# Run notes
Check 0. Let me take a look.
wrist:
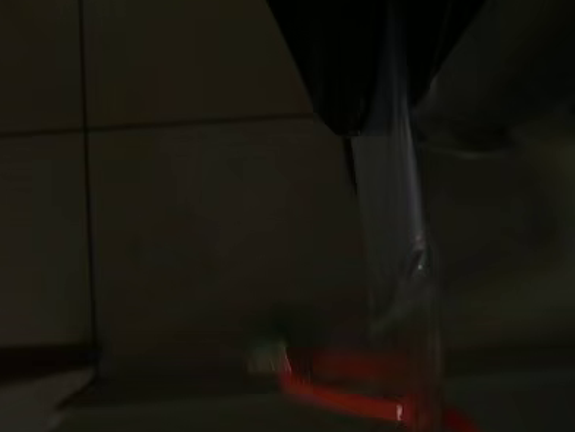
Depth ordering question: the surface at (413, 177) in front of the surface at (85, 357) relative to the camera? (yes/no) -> yes
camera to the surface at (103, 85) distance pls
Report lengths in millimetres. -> 625 millimetres
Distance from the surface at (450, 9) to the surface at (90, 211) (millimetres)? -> 600 millimetres
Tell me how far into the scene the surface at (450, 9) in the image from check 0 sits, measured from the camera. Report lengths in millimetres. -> 75 millimetres
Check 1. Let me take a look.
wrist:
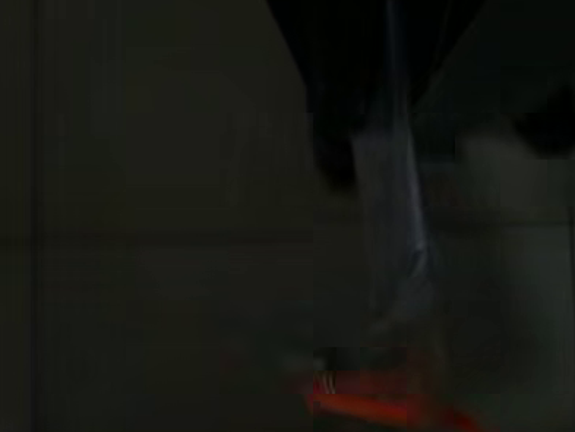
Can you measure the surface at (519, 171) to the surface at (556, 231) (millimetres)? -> 71 millimetres
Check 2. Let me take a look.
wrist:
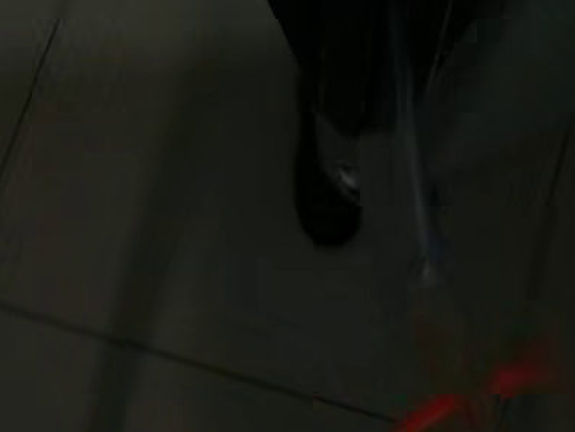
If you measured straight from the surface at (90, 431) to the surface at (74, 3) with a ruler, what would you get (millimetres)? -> 477 millimetres
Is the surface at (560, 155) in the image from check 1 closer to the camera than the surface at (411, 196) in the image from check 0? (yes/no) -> no
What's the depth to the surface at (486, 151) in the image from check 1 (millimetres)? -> 586 millimetres
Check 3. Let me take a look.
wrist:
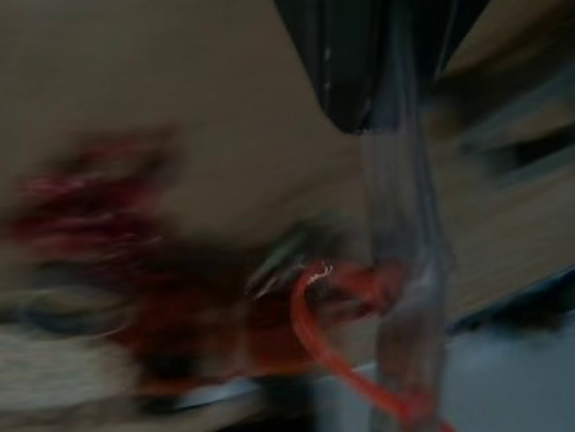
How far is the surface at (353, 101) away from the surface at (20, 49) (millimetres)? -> 170 millimetres
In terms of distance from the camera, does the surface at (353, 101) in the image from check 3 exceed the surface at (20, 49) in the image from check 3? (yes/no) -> no
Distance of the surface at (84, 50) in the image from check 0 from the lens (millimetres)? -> 623 millimetres
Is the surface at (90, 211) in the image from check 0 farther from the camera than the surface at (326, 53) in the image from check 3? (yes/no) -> yes
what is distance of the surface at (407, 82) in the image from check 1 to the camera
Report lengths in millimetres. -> 80 millimetres
